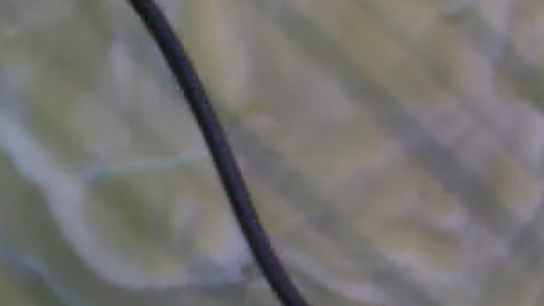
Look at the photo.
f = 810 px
In this image, the depth of the spot at pixel (467, 135) is roughly 26.4 centimetres.
Looking through the camera, the spot at pixel (308, 177) is about 26.7 centimetres away.
The spot at pixel (217, 213) appears at a camera distance of 26.9 centimetres.
